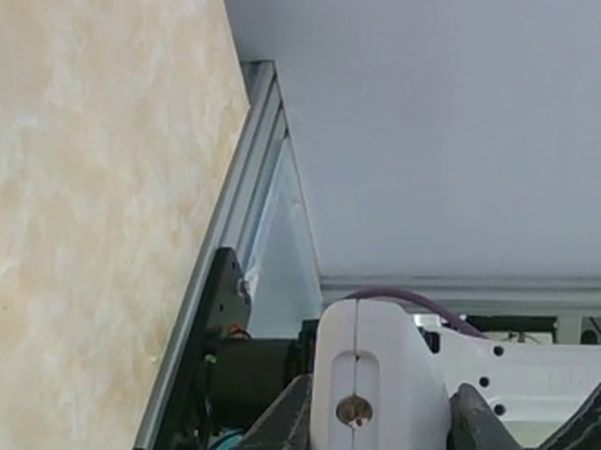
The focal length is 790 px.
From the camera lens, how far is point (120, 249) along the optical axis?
0.429 meters

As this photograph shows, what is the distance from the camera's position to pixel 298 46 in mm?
700

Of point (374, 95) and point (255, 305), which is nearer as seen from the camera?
point (255, 305)

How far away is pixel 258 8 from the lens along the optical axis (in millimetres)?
680

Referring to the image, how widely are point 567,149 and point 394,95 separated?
0.563ft

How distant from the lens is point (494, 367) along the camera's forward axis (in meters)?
0.460

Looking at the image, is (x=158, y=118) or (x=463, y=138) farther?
(x=463, y=138)

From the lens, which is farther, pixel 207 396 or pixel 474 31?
pixel 474 31

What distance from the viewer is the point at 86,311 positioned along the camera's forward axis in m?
0.392

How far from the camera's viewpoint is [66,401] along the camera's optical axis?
36.8 cm

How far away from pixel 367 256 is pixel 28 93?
1.841ft

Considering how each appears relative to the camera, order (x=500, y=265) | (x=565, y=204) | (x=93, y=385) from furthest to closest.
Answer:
(x=500, y=265) > (x=565, y=204) > (x=93, y=385)

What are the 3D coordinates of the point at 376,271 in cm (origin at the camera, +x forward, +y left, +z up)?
(88.9, -8.8, -5.3)

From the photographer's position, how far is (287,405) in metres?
0.124

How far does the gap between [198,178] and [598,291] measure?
20.60 inches

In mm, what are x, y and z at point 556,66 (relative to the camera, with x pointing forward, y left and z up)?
(669, -220, 136)

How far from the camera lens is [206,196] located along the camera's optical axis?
555mm

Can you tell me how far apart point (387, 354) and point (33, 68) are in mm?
285

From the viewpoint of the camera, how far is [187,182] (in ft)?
1.724

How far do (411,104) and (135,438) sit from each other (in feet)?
1.347

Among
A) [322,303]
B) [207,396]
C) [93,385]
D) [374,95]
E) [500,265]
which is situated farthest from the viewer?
[322,303]

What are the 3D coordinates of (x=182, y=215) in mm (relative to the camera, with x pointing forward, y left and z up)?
(515, 74, 5)

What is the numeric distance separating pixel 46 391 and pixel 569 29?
50.0 centimetres
